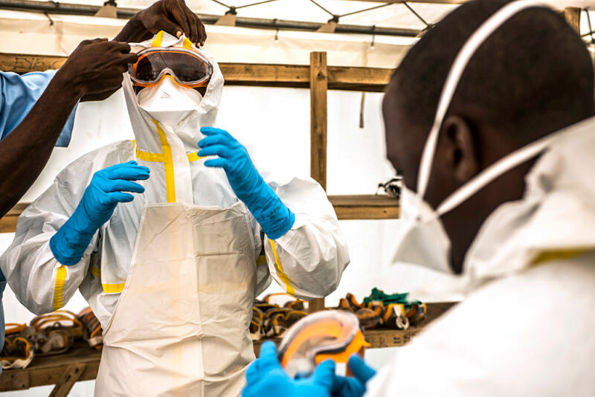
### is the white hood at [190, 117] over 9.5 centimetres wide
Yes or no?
yes

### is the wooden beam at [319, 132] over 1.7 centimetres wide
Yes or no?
yes

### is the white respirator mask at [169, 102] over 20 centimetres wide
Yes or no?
no

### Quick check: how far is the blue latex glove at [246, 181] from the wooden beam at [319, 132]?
approx. 61.7 centimetres

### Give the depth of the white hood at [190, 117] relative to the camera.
approx. 174.8 centimetres

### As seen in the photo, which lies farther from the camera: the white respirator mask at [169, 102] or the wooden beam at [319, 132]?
the wooden beam

